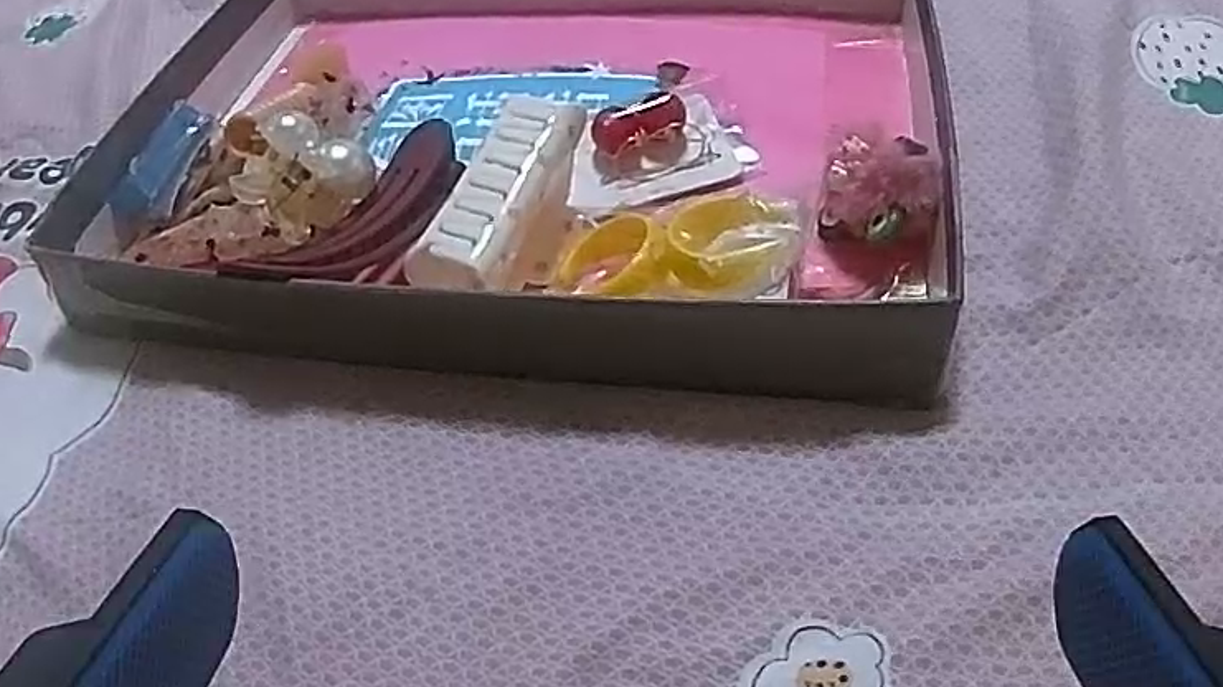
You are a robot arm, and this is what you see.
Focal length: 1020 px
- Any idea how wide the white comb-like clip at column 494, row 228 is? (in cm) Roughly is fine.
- Probably around 4 centimeters.
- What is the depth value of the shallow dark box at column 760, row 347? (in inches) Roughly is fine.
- Estimated at 11 inches.
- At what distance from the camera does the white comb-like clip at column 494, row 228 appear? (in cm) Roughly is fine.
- Maybe 30 centimeters.
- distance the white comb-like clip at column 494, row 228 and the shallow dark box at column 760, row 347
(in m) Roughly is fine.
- They're about 0.09 meters apart.
